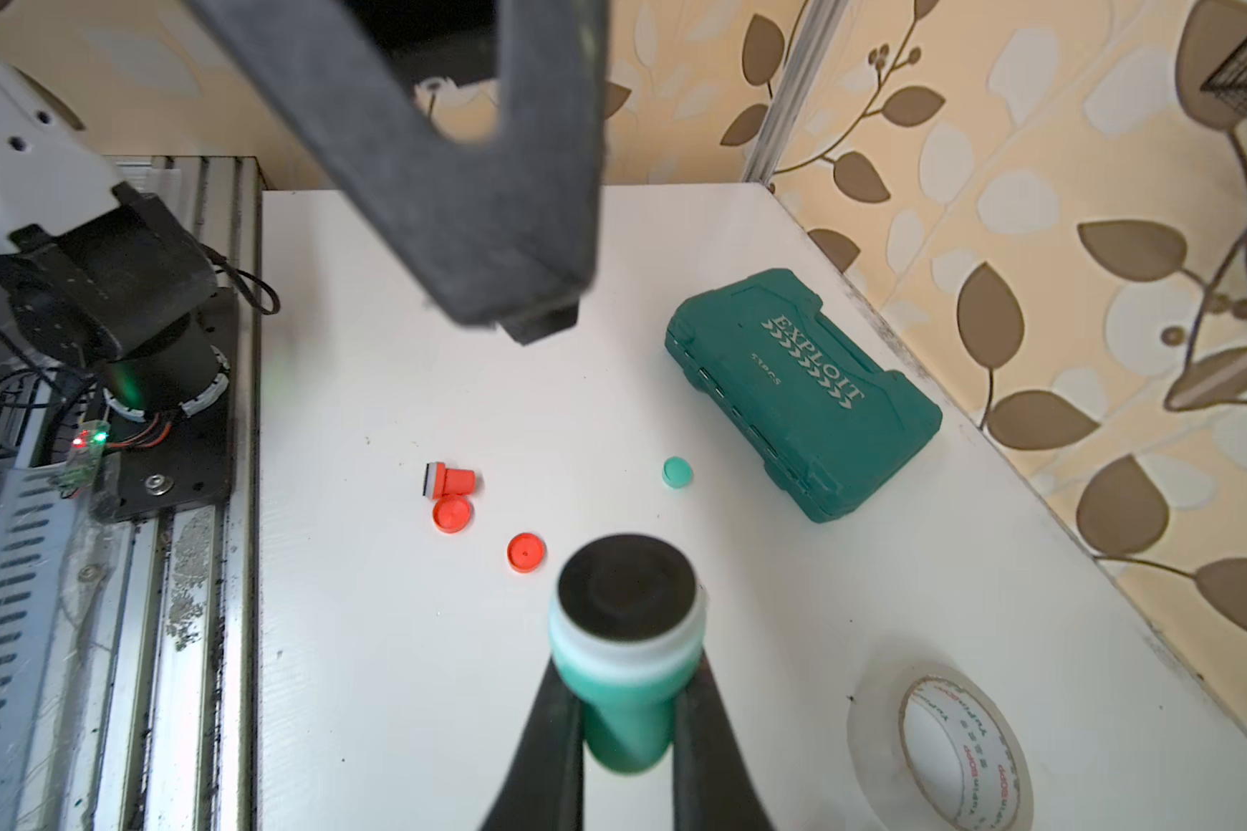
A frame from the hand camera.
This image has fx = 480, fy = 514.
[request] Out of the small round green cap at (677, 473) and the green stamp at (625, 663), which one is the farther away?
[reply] the small round green cap
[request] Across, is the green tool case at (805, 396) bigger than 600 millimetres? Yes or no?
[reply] no
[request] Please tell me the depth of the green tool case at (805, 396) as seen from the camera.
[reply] 45.0 centimetres
